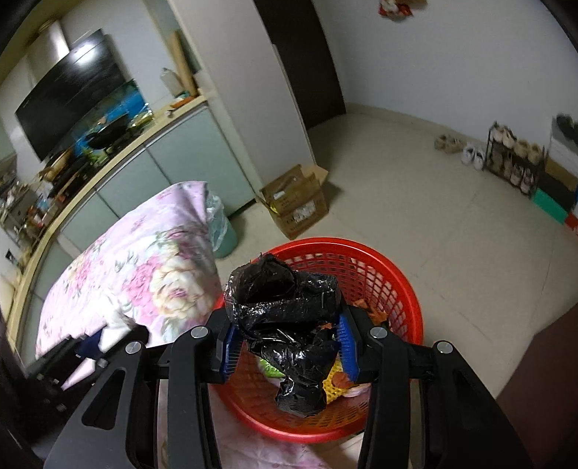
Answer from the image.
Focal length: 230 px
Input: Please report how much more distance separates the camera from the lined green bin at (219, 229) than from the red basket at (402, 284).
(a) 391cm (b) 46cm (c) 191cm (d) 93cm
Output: (d)
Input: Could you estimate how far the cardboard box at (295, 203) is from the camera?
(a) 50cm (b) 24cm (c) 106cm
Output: (c)
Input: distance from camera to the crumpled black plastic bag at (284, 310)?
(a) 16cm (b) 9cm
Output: (b)
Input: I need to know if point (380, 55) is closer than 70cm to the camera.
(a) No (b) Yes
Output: (a)
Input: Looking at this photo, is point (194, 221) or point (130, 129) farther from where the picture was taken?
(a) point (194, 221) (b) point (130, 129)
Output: (b)
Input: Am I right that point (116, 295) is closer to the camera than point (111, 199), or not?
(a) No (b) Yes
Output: (b)
